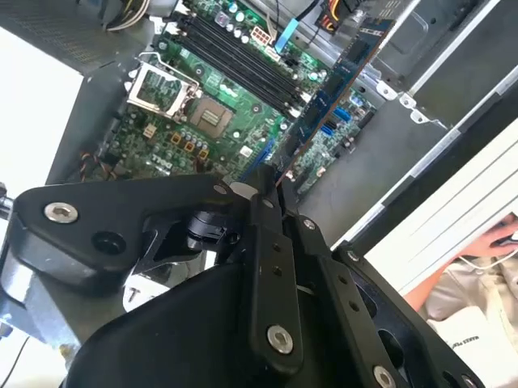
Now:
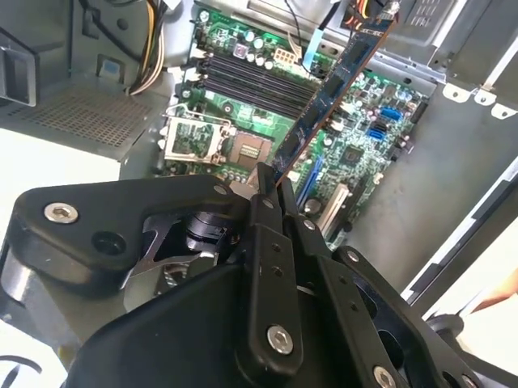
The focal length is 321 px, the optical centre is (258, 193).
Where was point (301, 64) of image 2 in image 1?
[274, 47]
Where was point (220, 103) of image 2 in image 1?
[193, 63]
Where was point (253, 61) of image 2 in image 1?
[232, 32]
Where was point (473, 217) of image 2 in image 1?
[382, 203]
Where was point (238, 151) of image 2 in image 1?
[200, 114]
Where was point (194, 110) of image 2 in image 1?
[167, 63]
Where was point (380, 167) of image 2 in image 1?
[324, 162]
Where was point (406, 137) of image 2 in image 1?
[351, 139]
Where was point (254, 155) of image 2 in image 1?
[214, 122]
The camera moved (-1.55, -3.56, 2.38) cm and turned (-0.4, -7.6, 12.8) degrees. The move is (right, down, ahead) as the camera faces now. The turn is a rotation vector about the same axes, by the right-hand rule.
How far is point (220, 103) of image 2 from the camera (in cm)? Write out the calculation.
Same point in image 1: (193, 63)
Lens distortion: small
With the camera's turn undone = (193, 63) rotated by (0.4, 7.6, -12.8) degrees = (209, 76)
Shift in y = 76 − 103 = -27 px
Pixels from centre = 76 − 193 = -117 px
Depth = (focal length × move down − pixels from centre × move ahead) ÷ shift = (321 × (-3.56) − (-117) × 2.38) ÷ (-27) = (-1142.76 − (-278.46)) ÷ (-27) = -864.3 ÷ (-27) = 32.0 cm
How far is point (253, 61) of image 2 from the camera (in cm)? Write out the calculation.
Same point in image 1: (232, 32)
Lens distortion: small
With the camera's turn undone = (232, 32) rotated by (0.4, 7.6, -12.8) degrees = (239, 36)
Shift in y = 36 − 61 = -25 px
Pixels from centre = 36 − 193 = -157 px
Depth = (focal length × move down − pixels from centre × move ahead) ÷ shift = (321 × (-3.56) − (-157) × 2.38) ÷ (-25) = (-1142.76 − (-373.66)) ÷ (-25) = -769.1 ÷ (-25) = 30.8 cm
